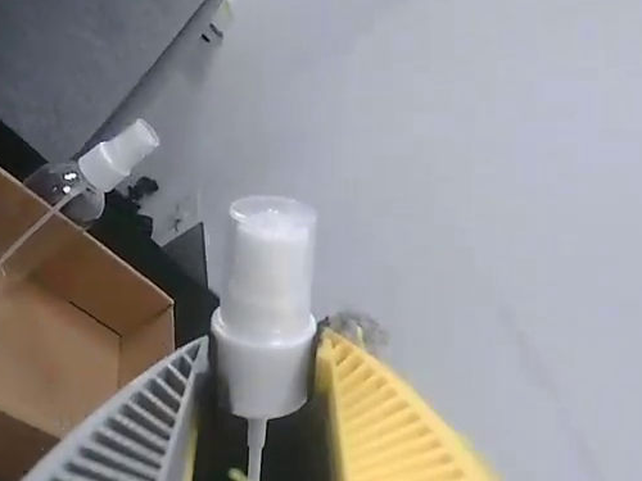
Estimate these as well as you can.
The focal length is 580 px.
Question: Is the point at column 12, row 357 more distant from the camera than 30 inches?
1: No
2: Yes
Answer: 1

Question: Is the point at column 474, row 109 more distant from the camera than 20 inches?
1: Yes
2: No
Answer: 1

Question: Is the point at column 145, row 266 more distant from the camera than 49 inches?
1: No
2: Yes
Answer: 1

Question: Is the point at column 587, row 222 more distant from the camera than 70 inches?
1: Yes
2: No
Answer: 2

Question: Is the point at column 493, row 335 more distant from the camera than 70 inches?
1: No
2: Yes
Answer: 1

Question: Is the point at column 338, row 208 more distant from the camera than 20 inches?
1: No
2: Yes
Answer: 2

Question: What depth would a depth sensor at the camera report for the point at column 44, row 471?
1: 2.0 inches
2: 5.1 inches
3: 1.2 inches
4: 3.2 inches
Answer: 4

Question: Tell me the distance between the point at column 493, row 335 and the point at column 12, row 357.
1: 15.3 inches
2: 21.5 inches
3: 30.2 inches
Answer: 3

